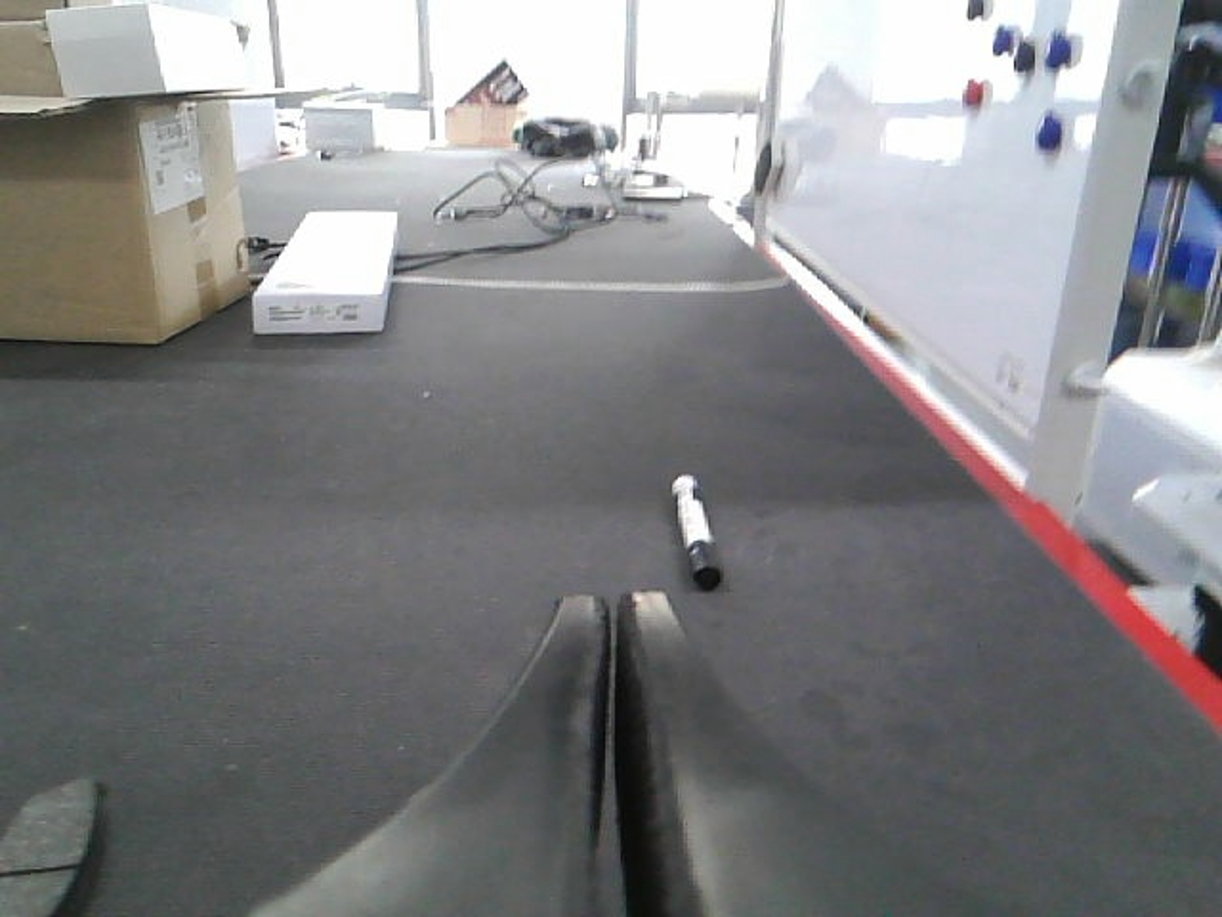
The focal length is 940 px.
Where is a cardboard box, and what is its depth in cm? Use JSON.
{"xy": [121, 209], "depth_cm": 94.8}
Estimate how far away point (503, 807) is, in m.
0.072
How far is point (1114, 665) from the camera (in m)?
0.513
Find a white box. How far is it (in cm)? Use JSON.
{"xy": [329, 281], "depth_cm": 110.0}
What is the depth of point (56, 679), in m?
0.474
